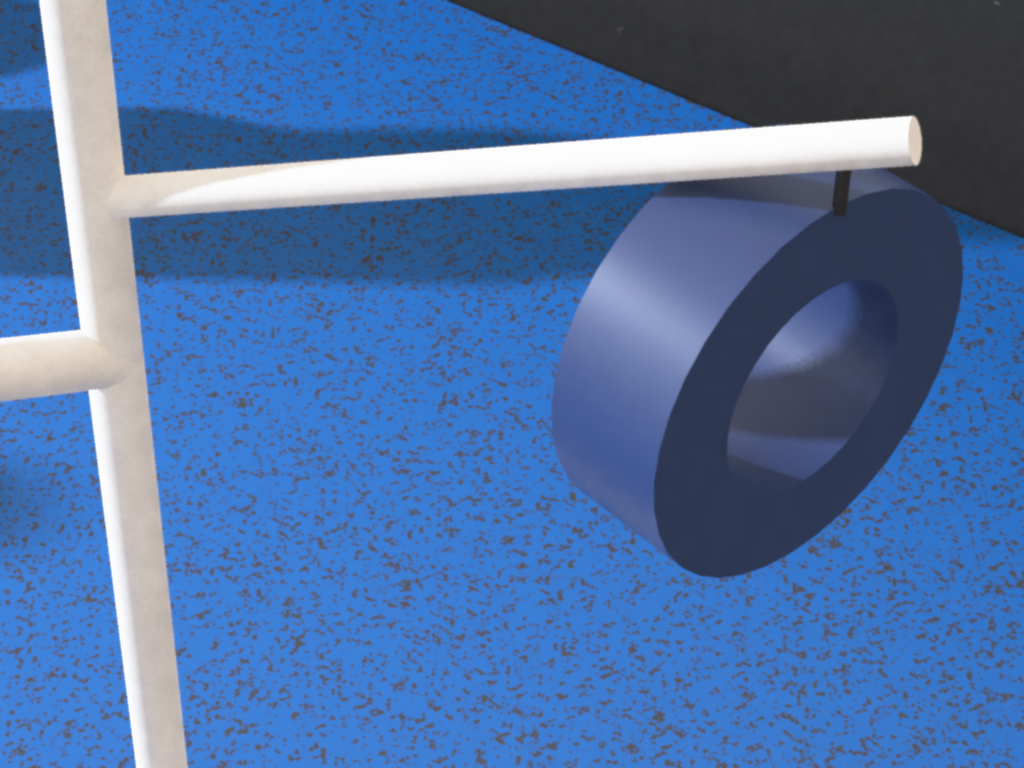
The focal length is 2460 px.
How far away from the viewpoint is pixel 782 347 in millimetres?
342

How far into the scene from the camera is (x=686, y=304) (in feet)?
0.98

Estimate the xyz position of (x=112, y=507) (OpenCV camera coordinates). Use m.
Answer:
(-0.061, 0.019, 0.375)

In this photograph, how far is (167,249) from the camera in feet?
2.75

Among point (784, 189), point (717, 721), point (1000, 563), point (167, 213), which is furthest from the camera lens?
point (1000, 563)

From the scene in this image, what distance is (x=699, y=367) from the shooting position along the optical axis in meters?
0.30

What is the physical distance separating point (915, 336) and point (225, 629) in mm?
401

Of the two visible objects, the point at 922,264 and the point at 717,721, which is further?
the point at 717,721

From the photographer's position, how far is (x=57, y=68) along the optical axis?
0.33m

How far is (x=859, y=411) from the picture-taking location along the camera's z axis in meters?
0.33

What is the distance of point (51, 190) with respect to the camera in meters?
0.86

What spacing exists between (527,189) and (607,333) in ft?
0.07

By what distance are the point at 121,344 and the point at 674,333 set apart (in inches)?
3.69

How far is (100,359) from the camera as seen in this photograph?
353 millimetres

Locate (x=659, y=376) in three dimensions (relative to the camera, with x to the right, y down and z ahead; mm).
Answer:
(18, -1, 300)

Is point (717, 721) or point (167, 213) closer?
point (167, 213)

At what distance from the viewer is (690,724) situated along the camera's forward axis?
2.214ft

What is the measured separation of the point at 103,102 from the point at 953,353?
513 millimetres

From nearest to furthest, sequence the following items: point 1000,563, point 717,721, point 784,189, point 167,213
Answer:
point 784,189, point 167,213, point 717,721, point 1000,563

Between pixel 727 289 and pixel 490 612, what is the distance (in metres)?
0.42

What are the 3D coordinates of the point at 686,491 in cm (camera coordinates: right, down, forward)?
(2.2, 1.4, 31.1)

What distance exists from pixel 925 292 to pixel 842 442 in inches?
0.92

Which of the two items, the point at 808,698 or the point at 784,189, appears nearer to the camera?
the point at 784,189
